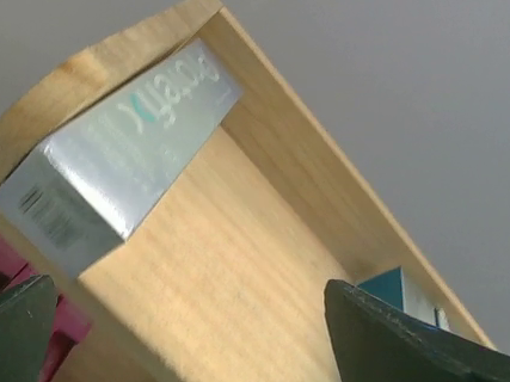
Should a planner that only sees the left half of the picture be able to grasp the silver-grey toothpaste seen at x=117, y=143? yes
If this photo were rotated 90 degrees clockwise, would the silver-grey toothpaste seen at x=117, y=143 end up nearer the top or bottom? top
